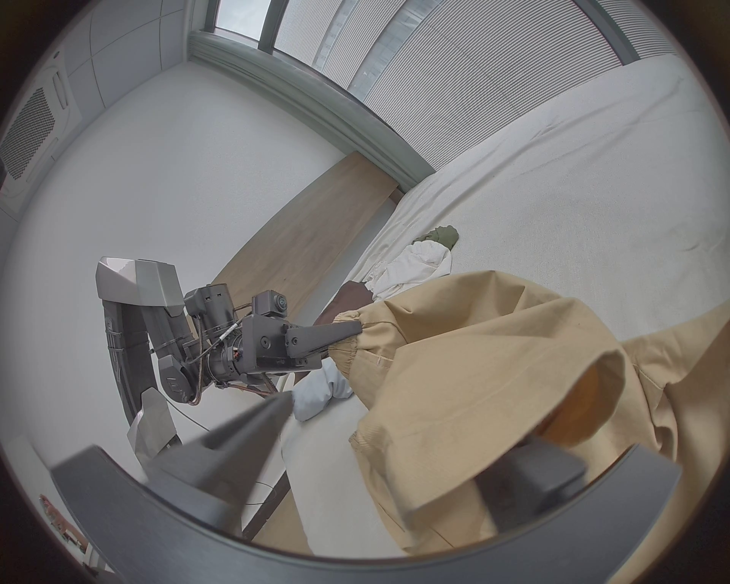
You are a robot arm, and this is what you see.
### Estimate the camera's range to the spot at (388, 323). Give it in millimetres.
166 millimetres or so.

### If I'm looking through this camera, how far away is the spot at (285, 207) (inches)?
Estimated at 36.5 inches.

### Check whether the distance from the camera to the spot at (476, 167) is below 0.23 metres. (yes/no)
no

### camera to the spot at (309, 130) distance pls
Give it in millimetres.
Around 1136 millimetres.

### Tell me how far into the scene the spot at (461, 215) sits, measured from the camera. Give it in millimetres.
434 millimetres from the camera.

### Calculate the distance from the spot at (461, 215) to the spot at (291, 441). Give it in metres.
Roughly 0.671 metres.

